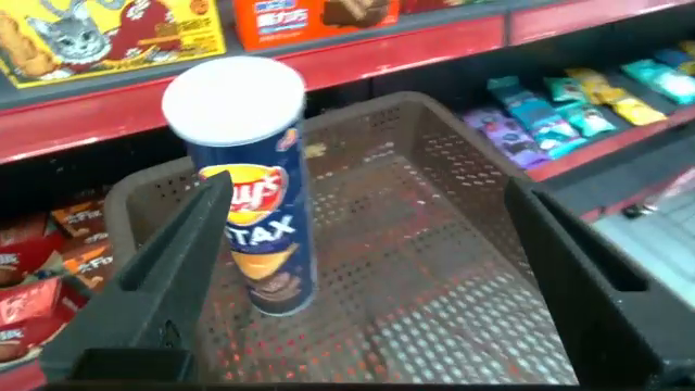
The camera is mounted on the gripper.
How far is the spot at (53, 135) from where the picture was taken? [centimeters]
It's roughly 29.6 cm from the lens.
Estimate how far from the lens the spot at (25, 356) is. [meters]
0.514 m from the camera.
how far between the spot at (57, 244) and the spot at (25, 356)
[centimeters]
I get 16.3 cm.
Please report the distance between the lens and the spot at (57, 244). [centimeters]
About 56.0 cm.
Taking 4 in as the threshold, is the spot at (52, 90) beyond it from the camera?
Yes
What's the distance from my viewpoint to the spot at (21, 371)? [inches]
Looks like 20.2 in.
